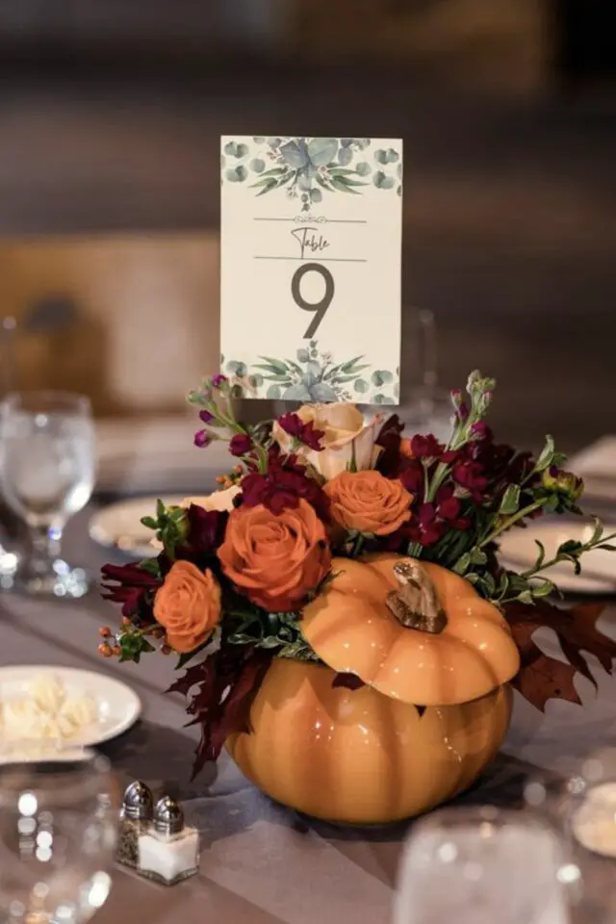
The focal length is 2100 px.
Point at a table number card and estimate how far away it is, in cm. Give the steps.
Pixel: (311, 267)
Edge pixels: (307, 138), (317, 399)
Apparent span = sqrt((317 - 307)**2 + (399 - 138)**2) = 261 px
Real span ~ 17.5 cm
Distance = focal length * real span / apparent span = 2100 * 17.5 / 261 = 140.8 cm
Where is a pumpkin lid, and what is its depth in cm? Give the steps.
Pixel: (402, 648)
Edge pixels: (308, 603), (518, 667)
Apparent span = sqrt((518 - 308)**2 + (667 - 603)**2) = 220 px
Real span ~ 13.6 cm
Distance = focal length * real span / apparent span = 2100 * 13.6 / 220 = 129.8 cm
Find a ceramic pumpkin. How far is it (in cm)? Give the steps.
Pixel: (383, 713)
Edge pixels: (282, 800), (478, 598)
Apparent span = sqrt((478 - 282)**2 + (800 - 598)**2) = 281 px
Real span ~ 17.7 cm
Distance = focal length * real span / apparent span = 2100 * 17.7 / 281 = 132.3 cm
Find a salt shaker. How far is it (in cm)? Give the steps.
Pixel: (168, 846)
Edge pixels: (167, 885), (168, 796)
Apparent span = sqrt((168 - 167)**2 + (885 - 796)**2) = 89 px
Real span ~ 5.4 cm
Distance = focal length * real span / apparent span = 2100 * 5.4 / 89 = 127.4 cm
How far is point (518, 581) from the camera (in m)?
1.367
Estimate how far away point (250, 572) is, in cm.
127.1
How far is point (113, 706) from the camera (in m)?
1.506
